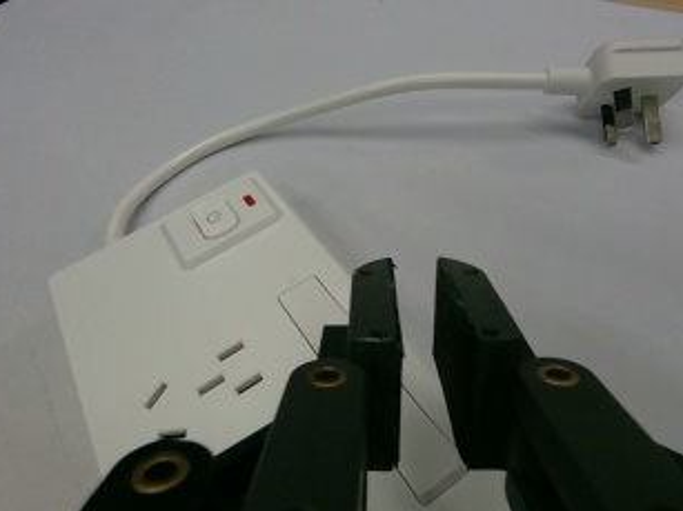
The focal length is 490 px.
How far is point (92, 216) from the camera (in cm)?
22.1
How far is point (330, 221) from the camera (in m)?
0.199
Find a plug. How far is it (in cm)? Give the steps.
Location: (630, 78)
Opposite edges: (615, 41), (619, 132)
Apparent span = √((619 − 615)² + (132 − 41)²) = 91 px
Real span ≈ 3.5 cm
Depth = focal length × real span ÷ apparent span = 490 × 3.5 ÷ 91 = 18.8 cm
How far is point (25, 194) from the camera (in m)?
0.238
